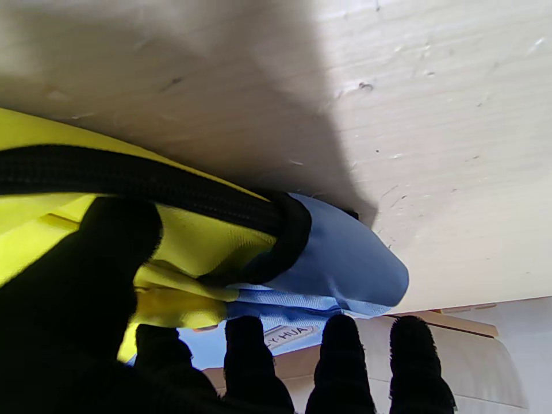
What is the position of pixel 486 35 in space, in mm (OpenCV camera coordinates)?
(60, -49, 87)

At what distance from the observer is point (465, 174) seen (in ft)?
0.483

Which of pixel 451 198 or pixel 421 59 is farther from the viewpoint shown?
pixel 451 198

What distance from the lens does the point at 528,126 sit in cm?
12.0

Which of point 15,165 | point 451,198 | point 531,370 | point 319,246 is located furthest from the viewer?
point 531,370

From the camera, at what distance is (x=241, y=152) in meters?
0.128

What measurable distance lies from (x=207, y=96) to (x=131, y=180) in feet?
0.122

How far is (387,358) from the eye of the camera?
18.40 inches

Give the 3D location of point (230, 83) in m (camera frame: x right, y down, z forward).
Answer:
(-0.014, -0.039, 0.099)

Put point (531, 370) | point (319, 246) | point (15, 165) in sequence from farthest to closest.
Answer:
1. point (531, 370)
2. point (319, 246)
3. point (15, 165)

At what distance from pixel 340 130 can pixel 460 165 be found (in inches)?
2.51

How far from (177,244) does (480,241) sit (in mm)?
215

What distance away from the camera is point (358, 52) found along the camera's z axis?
0.298 feet

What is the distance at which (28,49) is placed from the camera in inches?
3.44

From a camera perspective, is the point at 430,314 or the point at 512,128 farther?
the point at 430,314

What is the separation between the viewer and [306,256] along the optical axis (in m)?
0.117

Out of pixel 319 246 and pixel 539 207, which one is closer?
pixel 319 246

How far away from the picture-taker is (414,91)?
0.104 m

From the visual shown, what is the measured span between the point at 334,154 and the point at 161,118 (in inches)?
2.70

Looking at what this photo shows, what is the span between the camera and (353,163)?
0.137 meters

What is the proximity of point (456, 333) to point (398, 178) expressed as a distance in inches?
17.61

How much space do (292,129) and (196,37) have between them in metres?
0.046

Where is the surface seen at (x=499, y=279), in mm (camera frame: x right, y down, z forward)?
(226, 73, 307)
